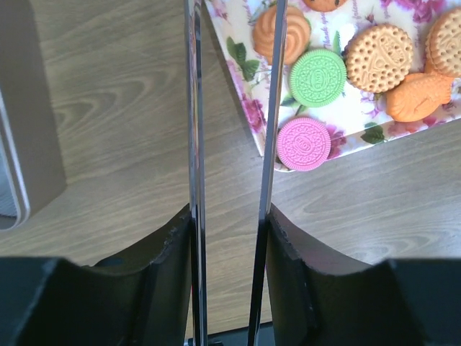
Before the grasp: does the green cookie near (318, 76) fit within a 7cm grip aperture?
yes

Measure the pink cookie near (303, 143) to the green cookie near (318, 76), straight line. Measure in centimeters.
5.3cm

